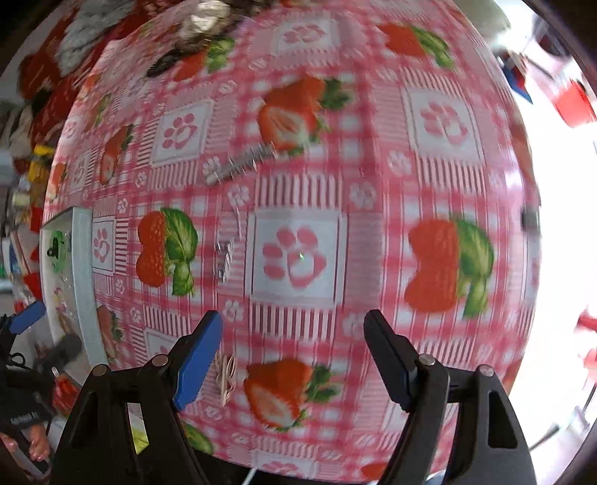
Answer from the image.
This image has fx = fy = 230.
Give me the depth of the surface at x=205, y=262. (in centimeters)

18.8 cm

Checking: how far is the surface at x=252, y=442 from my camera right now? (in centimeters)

18.2 cm

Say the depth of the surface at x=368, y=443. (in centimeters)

15.8 cm

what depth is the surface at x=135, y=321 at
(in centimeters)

21.1 cm

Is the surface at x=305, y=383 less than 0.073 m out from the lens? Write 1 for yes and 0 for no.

0

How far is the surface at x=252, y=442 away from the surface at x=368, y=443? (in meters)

0.121 m

